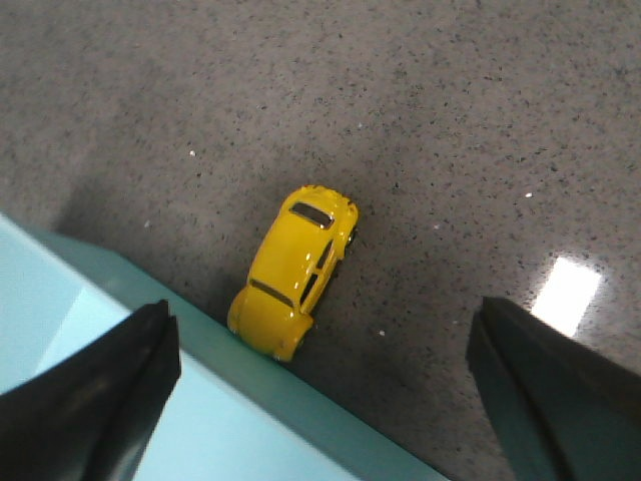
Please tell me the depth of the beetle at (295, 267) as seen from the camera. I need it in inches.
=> 10.8 inches
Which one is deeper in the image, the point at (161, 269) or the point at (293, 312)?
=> the point at (161, 269)
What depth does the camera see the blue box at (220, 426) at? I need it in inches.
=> 12.0 inches
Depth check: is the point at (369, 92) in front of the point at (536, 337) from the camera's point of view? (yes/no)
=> no
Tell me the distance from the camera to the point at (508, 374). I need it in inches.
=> 3.6 inches
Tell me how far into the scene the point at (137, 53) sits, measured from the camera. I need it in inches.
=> 14.7 inches
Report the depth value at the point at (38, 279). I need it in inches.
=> 11.9 inches
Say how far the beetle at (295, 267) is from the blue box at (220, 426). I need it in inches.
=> 4.5 inches
